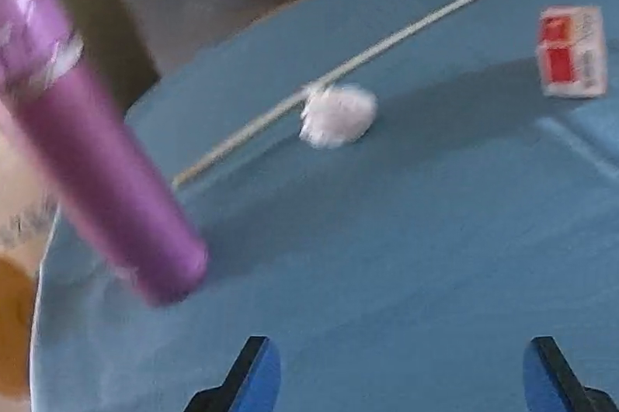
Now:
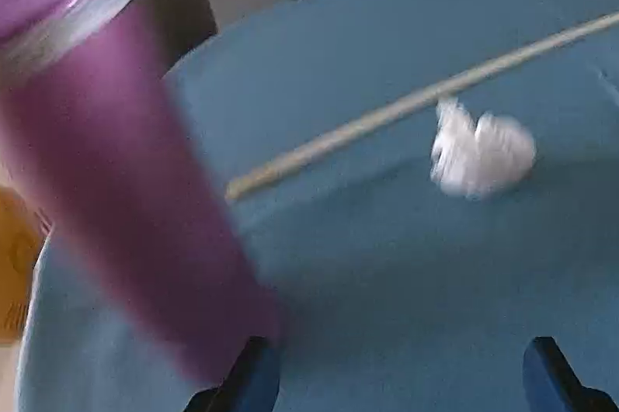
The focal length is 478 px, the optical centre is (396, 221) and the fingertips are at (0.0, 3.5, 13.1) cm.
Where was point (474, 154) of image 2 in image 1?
[325, 115]
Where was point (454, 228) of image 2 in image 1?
[324, 170]
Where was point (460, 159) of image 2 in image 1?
[317, 120]
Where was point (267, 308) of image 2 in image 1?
[203, 250]
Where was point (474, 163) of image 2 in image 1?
[326, 120]
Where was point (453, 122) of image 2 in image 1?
[311, 97]
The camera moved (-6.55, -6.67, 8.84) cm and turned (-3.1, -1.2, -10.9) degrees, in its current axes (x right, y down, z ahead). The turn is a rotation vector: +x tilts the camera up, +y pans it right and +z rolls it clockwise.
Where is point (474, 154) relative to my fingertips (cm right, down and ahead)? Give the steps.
Match in image 1: (325, 115)
Lens distortion: small
With the camera's turn undone = (325, 115) rotated by (3.1, 1.2, 10.9) degrees = (358, 77)
Parallax in x = 358 - 474 = -116 px
Pixels from centre = 358 - 396 = -38 px
Depth = (focal length * move right - pixels from centre * move ahead) / parallax = (478 * (-6.55) - (-38) * 8.84) / (-116) = (-3130.9 - (-335.92)) / (-116) = -2794.98 / (-116) = 24.1 cm
Right of the camera = (x - centre x) * depth / focal length = (474 - 396) * 24.1 / 478 = 3.9 cm
Down from the camera = (y - centre y) * depth / focal length = (154 - 221) * 24.1 / 478 = -3.4 cm
Offset = (right, down, depth) - fingertips = (3.9, -3.4, 24.1) - (0.0, 3.5, 13.1) = (3.9, -6.9, 11.0) cm
Between the fingers? no
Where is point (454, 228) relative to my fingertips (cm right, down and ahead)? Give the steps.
Match in image 1: (324, 170)
Lens distortion: small
With the camera's turn undone = (324, 170) rotated by (3.1, 1.2, 10.9) degrees = (347, 132)
Parallax in x = 347 - 454 = -107 px
Pixels from centre = 347 - 396 = -49 px
Depth = (focal length * move right - pixels from centre * move ahead) / parallax = (478 * (-6.55) - (-49) * 8.84) / (-107) = (-3130.9 - (-433.16)) / (-107) = -2697.74 / (-107) = 25.2 cm
Right of the camera = (x - centre x) * depth / focal length = (454 - 396) * 25.2 / 478 = 3.1 cm
Down from the camera = (y - centre y) * depth / focal length = (228 - 221) * 25.2 / 478 = 0.4 cm
Offset = (right, down, depth) - fingertips = (3.1, 0.4, 25.2) - (0.0, 3.5, 13.1) = (3.1, -3.1, 12.1) cm
Between the fingers? no
